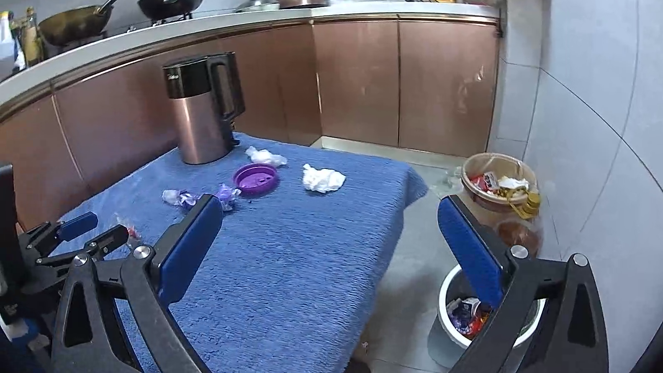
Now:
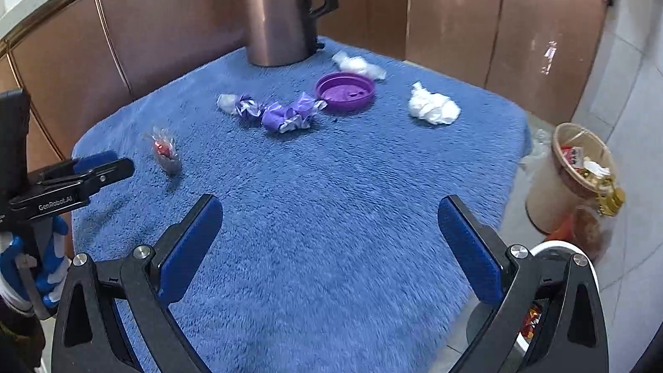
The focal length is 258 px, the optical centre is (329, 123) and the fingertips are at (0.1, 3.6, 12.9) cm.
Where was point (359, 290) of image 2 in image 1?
[276, 307]
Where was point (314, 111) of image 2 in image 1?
[232, 197]
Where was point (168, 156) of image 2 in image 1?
[135, 237]
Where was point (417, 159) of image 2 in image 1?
[310, 220]
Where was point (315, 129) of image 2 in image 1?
[236, 210]
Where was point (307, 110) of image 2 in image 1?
[227, 197]
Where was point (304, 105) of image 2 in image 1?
[225, 193]
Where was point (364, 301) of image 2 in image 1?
[280, 313]
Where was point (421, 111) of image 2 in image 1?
[311, 185]
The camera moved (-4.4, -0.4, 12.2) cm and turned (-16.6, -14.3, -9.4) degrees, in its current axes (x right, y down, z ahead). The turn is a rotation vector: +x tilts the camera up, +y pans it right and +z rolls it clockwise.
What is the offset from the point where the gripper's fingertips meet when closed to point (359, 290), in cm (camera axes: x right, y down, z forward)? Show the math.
Same point in image 1: (276, 307)
Lens distortion: too large to triangulate
Depth by eye ≈ 16.5 cm
Right of the camera ≈ 2.3 cm
Down from the camera ≈ 12.7 cm
From the fingertips = (right, down, depth) − fingertips = (2.3, 12.7, 16.5) − (0.1, 3.6, 12.9) = (2.2, 9.1, 3.6) cm
Between the fingers? no
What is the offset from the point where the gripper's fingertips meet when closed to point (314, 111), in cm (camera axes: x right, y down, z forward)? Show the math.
Same point in image 1: (232, 197)
Lens distortion: too large to triangulate
Depth by eye ≈ 31.3 cm
Right of the camera = (x − centre x) × depth / focal length = (314 − 329) × 31.3 / 258 = -1.8 cm
Down from the camera = (y − centre y) × depth / focal length = (111 − 123) × 31.3 / 258 = -1.5 cm
From the fingertips = (right, down, depth) − fingertips = (-1.8, -1.5, 31.3) − (0.1, 3.6, 12.9) = (-1.9, -5.1, 18.4) cm
Between the fingers? no
